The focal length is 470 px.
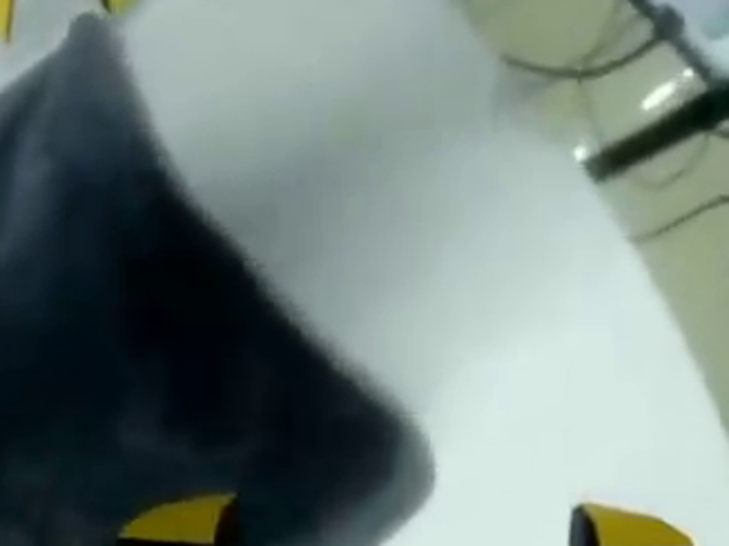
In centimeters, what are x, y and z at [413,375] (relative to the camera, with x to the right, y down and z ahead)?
(2.5, 5.2, 23.5)

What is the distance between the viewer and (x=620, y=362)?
27.3 cm

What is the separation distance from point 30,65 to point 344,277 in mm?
227

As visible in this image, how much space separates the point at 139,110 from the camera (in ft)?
0.722

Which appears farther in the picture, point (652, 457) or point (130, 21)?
point (652, 457)

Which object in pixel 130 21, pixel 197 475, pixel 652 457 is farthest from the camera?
pixel 652 457

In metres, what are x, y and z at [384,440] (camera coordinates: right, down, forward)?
(0.009, 0.078, 0.212)

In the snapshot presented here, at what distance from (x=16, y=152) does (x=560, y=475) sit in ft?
1.167

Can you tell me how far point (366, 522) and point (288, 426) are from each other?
58 millimetres

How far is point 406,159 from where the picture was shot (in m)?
0.256

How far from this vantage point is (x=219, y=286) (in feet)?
0.692

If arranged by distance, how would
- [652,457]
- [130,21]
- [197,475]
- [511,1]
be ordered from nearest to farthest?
[197,475] → [130,21] → [652,457] → [511,1]

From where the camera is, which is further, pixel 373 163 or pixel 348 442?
pixel 373 163

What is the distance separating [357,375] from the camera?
8.94 inches

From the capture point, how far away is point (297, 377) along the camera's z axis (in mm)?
211

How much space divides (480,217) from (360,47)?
0.407ft

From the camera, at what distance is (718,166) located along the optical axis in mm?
1495

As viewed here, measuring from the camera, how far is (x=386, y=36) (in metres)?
0.268

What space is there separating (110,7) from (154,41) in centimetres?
4.2

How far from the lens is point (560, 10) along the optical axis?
4.320ft

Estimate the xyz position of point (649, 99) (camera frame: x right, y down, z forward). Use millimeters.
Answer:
(1033, -655, 1432)

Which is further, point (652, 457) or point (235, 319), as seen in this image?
point (652, 457)

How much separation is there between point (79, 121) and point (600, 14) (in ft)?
5.789
